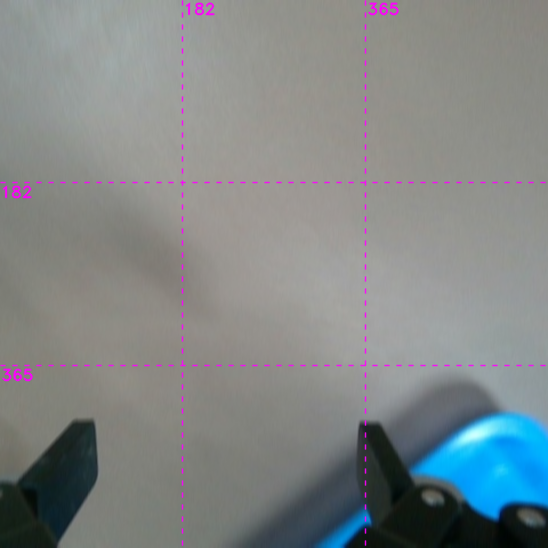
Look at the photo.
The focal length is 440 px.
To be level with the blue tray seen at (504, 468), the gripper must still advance 124 mm.
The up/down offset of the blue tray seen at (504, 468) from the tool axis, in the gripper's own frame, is 76 mm down.
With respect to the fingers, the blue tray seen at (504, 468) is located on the right.
